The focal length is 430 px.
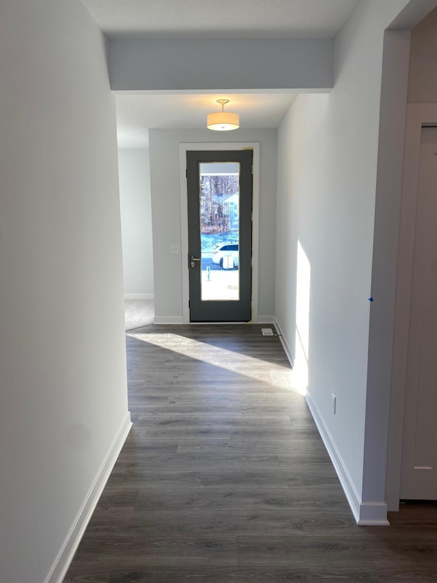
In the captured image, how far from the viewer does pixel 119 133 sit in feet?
19.2

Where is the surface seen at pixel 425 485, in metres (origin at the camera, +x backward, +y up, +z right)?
(-2.20, -0.99, 1.05)

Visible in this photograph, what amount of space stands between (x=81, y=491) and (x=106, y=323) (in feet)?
2.96

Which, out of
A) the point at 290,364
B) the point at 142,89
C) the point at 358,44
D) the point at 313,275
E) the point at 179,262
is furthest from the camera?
the point at 179,262

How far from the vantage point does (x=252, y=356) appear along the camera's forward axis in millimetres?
4559

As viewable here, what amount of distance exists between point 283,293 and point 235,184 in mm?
1620

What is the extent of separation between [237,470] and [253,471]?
9cm

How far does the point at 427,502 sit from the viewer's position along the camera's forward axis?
2223mm

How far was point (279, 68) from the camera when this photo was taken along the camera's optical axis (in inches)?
102

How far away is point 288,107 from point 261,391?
2801mm

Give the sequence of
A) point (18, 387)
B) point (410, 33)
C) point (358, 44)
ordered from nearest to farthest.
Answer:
point (18, 387) → point (410, 33) → point (358, 44)

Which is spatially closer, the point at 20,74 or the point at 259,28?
the point at 20,74

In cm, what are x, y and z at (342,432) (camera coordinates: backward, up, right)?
(-246, -80, 71)

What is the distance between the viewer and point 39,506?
5.29 ft

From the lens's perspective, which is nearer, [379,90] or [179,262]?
[379,90]

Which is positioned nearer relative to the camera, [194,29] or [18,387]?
[18,387]

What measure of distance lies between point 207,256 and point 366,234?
383cm

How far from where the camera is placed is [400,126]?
1835 mm

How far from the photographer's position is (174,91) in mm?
2631

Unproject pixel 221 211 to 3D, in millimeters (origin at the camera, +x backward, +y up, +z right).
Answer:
(-5645, 1042, 40)

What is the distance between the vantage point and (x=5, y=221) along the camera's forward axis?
1.38 metres

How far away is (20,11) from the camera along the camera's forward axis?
147 centimetres

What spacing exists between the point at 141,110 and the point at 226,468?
3553 millimetres
